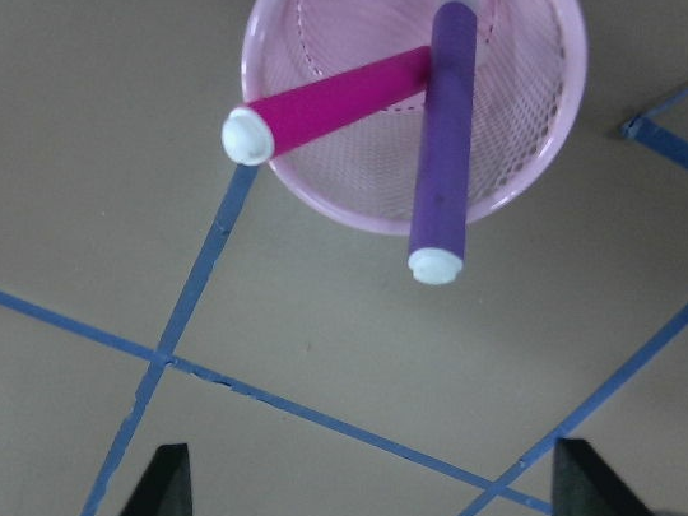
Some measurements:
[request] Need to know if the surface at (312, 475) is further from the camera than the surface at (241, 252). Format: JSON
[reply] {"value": true}
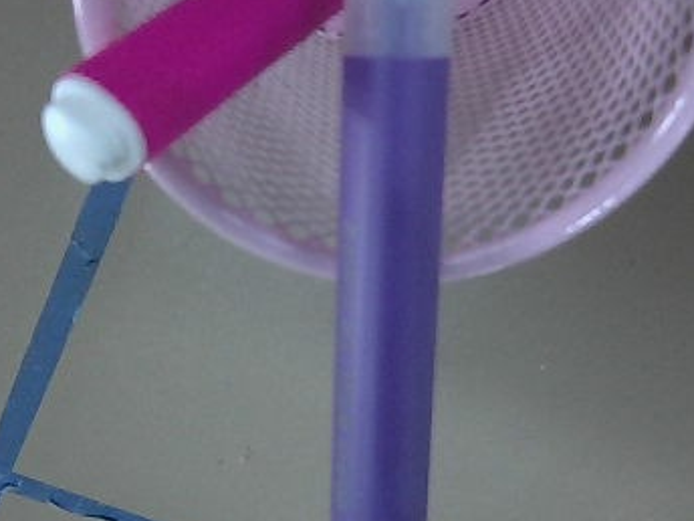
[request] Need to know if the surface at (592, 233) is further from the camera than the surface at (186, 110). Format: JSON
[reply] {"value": true}
